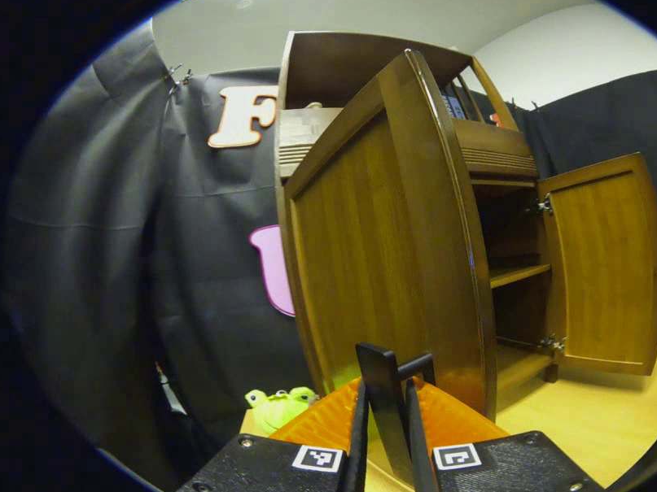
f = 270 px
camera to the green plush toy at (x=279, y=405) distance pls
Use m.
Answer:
0.396m.
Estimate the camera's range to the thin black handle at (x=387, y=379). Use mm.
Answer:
99mm.
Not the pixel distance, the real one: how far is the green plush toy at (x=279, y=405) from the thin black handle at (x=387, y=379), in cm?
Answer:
Best guess: 41.9cm.
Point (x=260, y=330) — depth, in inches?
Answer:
Close to 27.6in.
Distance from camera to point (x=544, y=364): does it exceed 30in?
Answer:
no
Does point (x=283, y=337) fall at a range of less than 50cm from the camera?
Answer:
no
